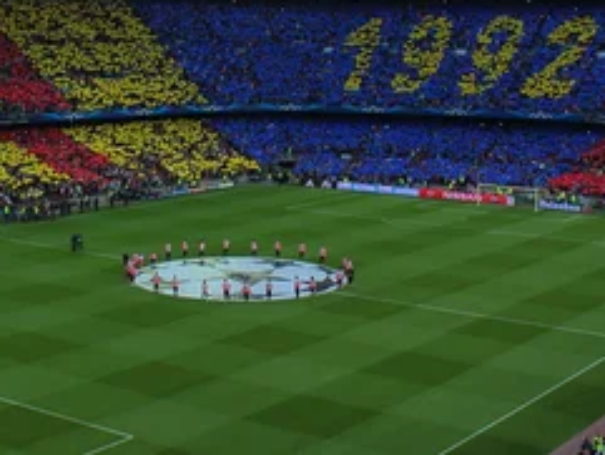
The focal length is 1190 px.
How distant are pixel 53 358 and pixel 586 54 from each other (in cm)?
5018

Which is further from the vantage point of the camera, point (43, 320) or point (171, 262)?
point (171, 262)

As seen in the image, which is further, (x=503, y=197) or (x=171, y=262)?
(x=503, y=197)

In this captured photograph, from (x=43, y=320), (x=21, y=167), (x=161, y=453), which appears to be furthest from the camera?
(x=21, y=167)

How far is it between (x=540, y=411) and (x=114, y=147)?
4495 cm

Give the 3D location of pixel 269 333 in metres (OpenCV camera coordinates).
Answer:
(-1.07, 3.33, 38.35)

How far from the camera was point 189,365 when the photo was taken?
34546 millimetres

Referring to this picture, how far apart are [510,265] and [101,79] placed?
37351 mm

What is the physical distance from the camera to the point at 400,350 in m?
36.5

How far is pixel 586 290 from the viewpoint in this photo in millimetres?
44735

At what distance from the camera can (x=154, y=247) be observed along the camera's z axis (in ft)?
169

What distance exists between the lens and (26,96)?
71.0m

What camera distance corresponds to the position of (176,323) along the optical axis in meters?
39.4

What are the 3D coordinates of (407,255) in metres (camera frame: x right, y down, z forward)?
(4.33, 1.11, 50.70)

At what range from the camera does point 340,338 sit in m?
37.8

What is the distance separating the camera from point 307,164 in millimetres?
75845

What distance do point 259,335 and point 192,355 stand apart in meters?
3.12

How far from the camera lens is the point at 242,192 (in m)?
69.6

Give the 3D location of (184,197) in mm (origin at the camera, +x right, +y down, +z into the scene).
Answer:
(-6690, -1696, 67433)

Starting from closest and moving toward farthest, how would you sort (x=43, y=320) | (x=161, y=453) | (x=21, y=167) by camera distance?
(x=161, y=453), (x=43, y=320), (x=21, y=167)

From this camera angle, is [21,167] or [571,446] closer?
[571,446]

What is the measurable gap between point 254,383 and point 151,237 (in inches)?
870

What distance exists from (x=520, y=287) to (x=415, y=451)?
17.5 m
